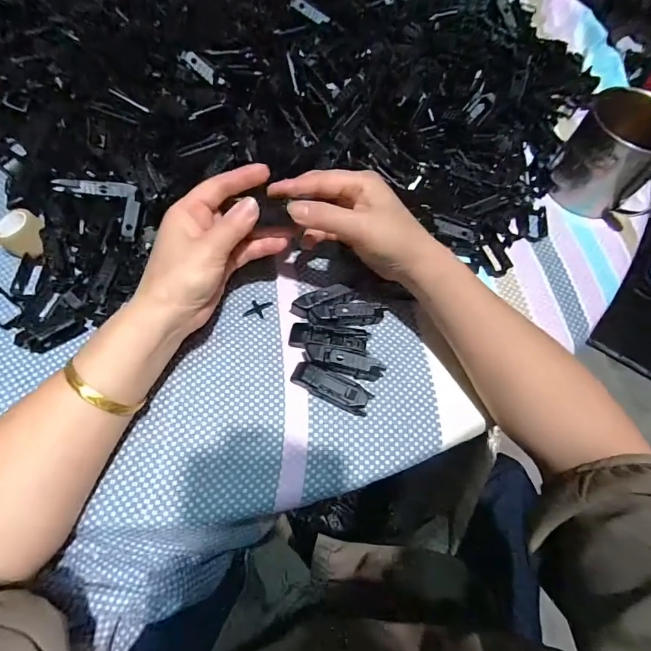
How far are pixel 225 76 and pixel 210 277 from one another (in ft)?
0.79

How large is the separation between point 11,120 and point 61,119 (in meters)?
0.07

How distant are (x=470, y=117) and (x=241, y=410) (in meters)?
0.39

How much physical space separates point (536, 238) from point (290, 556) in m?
0.45

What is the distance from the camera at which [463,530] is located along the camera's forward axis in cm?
47.7

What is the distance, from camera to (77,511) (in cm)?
26.6

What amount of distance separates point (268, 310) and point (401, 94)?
275mm

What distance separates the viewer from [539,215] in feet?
1.37

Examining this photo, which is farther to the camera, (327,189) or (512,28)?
(512,28)

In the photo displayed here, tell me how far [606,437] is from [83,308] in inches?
16.16

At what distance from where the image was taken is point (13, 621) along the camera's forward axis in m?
0.20

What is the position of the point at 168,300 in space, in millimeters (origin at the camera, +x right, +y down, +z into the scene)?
(-101, -16, 251)

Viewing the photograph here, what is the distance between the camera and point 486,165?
1.399ft

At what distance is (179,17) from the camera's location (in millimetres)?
417

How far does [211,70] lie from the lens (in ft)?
1.25

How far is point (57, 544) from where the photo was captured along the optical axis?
0.845 ft

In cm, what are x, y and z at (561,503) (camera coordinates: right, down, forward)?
(16.1, 12.1, 26.2)

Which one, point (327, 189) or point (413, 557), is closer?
point (327, 189)

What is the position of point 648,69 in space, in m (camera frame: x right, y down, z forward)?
(1.461, -1.157, 1.764)

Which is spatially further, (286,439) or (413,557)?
(413,557)

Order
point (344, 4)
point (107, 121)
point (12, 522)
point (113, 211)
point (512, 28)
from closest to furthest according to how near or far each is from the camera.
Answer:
point (12, 522) < point (113, 211) < point (107, 121) < point (344, 4) < point (512, 28)

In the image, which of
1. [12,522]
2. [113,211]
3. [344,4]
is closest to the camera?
[12,522]

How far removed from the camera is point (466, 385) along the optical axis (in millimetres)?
320
